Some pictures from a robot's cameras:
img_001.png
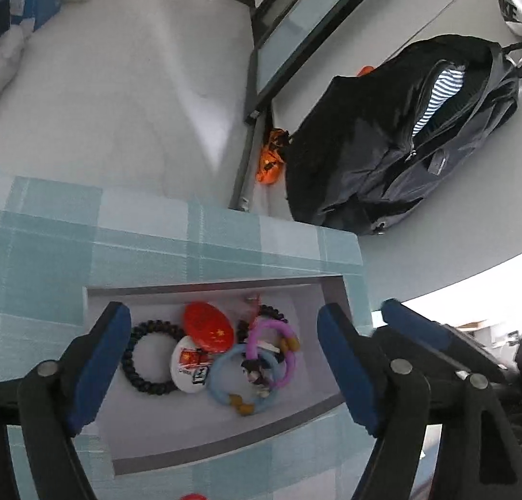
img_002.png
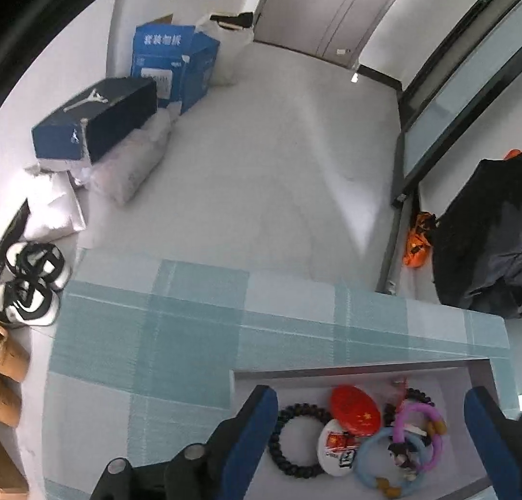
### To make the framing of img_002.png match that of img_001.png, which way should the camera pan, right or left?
Right.

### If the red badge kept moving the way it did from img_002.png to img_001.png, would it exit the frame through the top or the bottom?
The top.

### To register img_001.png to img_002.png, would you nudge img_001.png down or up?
Down.

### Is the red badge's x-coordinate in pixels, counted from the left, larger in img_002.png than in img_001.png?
Yes.

